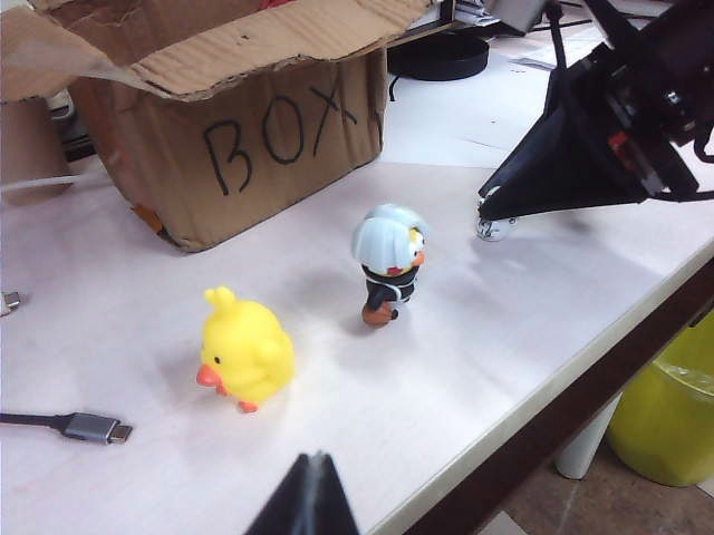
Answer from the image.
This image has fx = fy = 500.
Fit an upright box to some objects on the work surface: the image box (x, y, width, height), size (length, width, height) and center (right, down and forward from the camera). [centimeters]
- yellow chick toy: [196, 286, 99, 126], [4.0, 2.0, 6.0], [-4.9, 3.9, 22.5] cm

